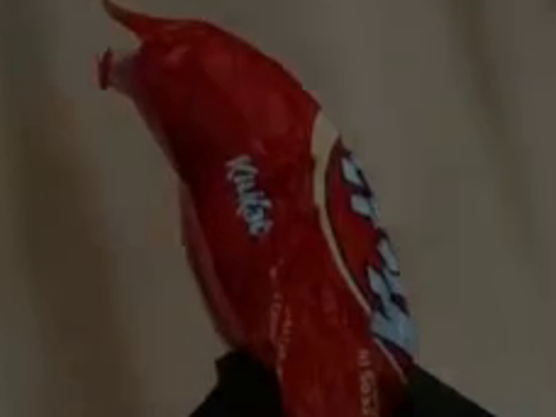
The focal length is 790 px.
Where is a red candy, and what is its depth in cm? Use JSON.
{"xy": [293, 259], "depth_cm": 9.0}
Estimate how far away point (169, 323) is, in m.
0.182
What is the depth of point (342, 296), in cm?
8.8
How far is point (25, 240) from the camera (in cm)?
17.9
